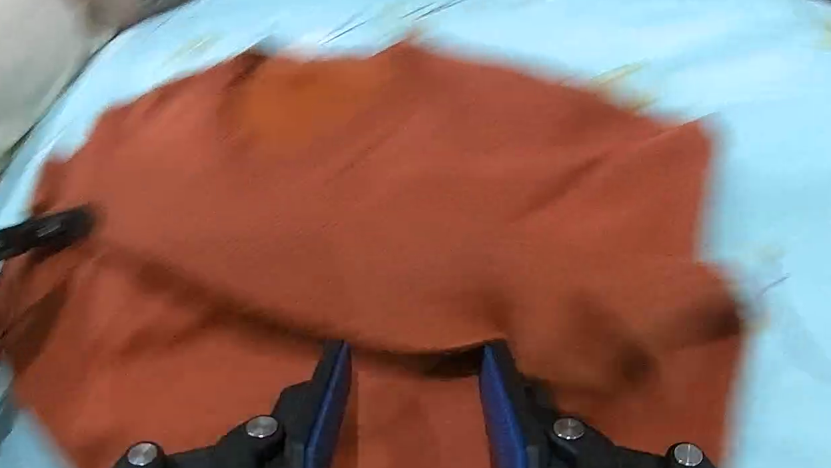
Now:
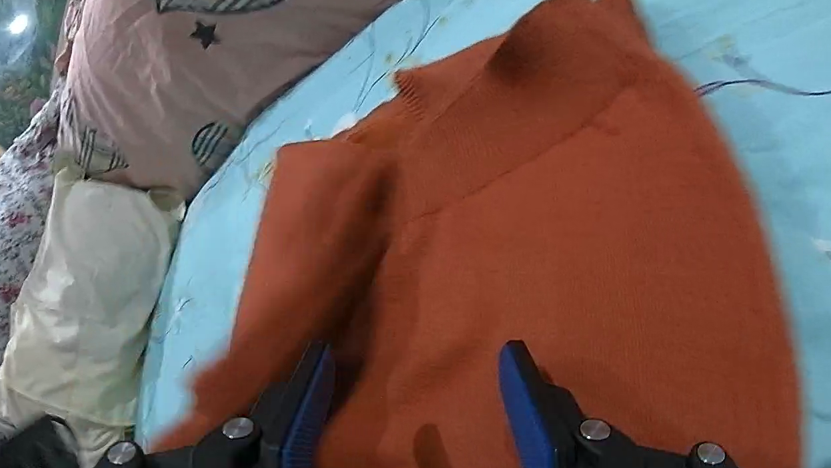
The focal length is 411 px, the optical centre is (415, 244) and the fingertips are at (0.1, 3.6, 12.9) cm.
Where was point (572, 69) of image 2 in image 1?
[618, 181]
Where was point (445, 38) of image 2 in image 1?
[470, 24]
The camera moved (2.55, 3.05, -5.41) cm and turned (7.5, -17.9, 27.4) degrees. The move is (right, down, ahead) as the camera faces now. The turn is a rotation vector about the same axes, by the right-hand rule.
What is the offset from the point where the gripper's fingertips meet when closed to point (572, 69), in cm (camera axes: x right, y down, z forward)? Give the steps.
Match in image 1: (618, 181)
Lens distortion: noticeable, but triangulation still works here
With the camera's turn undone = (618, 181) rotated by (-7.5, 17.9, -27.4) degrees = (744, 90)
Disparity in x = 744 - 572 = 172 px
Pixels from centre = 744 - 415 = 329 px
Depth = (focal length · move right - pixels from centre · move ahead) / disparity = (411 · 2.55 - 329 · (-5.41)) / 172 = (1048.05 - (-1779.89)) / 172 = 2827.94 / 172 = 16.4 cm
Right of the camera ≈ 7.1 cm
Down from the camera ≈ -7.9 cm
Offset = (right, down, depth) - fingertips = (7.1, -7.9, 16.4) - (0.1, 3.6, 12.9) = (7.0, -11.5, 3.5) cm
If I closed now, would that point be between the fingertips? no
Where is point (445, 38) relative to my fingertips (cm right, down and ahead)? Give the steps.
Match in image 1: (470, 24)
Lens distortion: too large to triangulate
Depth ≈ 30.2 cm
Right of the camera ≈ 2.4 cm
Down from the camera ≈ -16.7 cm
Offset = (right, down, depth) - fingertips = (2.4, -16.7, 30.2) - (0.1, 3.6, 12.9) = (2.3, -20.3, 17.3) cm
If I closed now, would that point be between the fingertips? no
